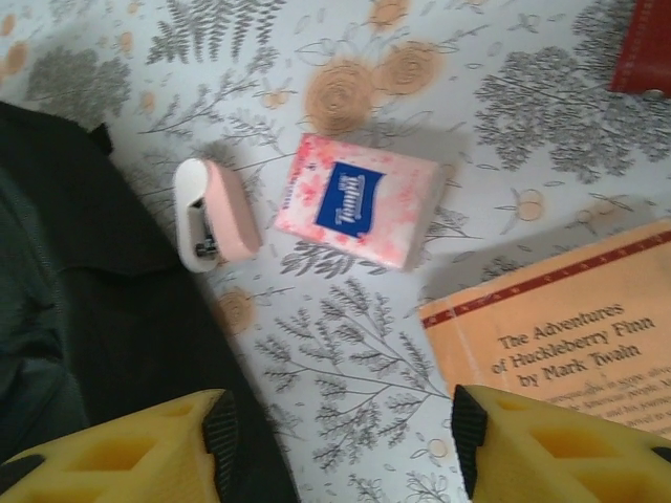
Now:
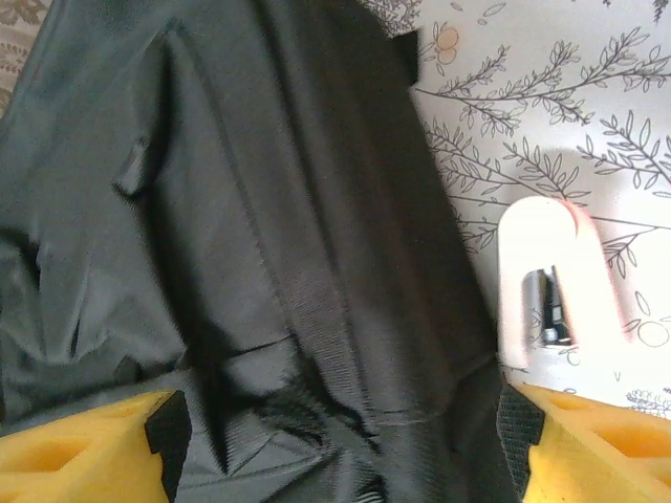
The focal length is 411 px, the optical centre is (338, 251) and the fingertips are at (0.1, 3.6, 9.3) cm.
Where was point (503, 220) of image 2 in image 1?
[177, 179]
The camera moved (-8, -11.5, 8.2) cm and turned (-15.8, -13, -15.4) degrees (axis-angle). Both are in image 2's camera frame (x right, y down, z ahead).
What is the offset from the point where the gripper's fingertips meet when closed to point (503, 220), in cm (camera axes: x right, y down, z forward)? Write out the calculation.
In image 1: (177, 179)
Lens distortion: small
Corrected for the turn = (177, 179) rotated by (15.8, 13, 15.4) degrees = (307, 31)
Disparity in x = 307 − 503 = -196 px
Pixels from centre = 307 − 338 = -31 px
Depth = (focal length × move right − pixels from centre × move ahead) / disparity = (411 × (-8) − (-31) × 8.2) / (-196) = (-3288 − (-254.2)) / (-196) = -3033.8 / (-196) = 15.5 cm
Right of the camera = (x − centre x) × depth / focal length = (503 − 338) × 15.5 / 411 = 6.2 cm
Down from the camera = (y − centre y) × depth / focal length = (220 − 251) × 15.5 / 411 = -1.2 cm
Offset = (right, down, depth) − fingertips = (6.2, -1.2, 15.5) − (0.1, 3.6, 9.3) = (6.1, -4.8, 6.2) cm
Is that point where the fingertips would close? no
